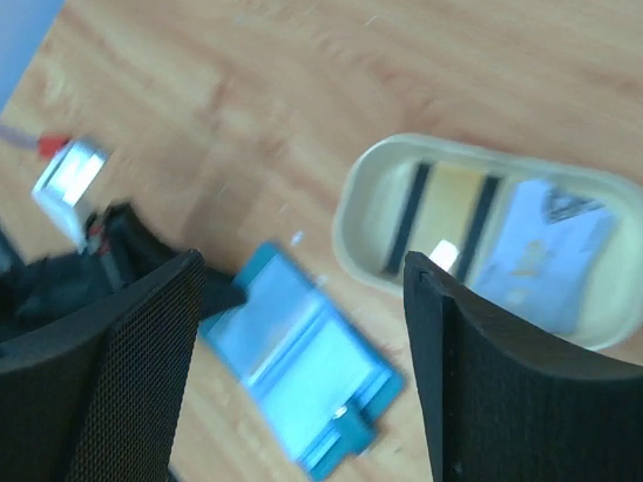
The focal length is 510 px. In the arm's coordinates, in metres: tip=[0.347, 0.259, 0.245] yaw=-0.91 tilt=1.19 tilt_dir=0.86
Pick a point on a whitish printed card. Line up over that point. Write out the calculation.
Whitish printed card: pixel (540, 256)
Going straight down, the gripper lands at: (460, 308)
Offset right in the picture ≈ 0.054 m
Offset up in the picture ≈ 0.030 m
Picture right, in the arm's axes = (cos(yaw), sin(yaw)) = (cos(-0.91), sin(-0.91)) = (0.614, -0.790)
Picture up, in the arm's axes = (-sin(yaw), cos(yaw)) = (0.790, 0.614)
Move = offset right × picture right + offset up × picture up = 0.054 × (0.614, -0.790) + 0.030 × (0.790, 0.614) = (0.057, -0.024) m
New position = tip + move = (0.347, 0.259) + (0.057, -0.024) = (0.404, 0.235) m
Distance to move = √(0.057² + (-0.024)²) = 0.062 m
Already lined up (within 0.02 m)? 0.062 ≥ 0.02, so no
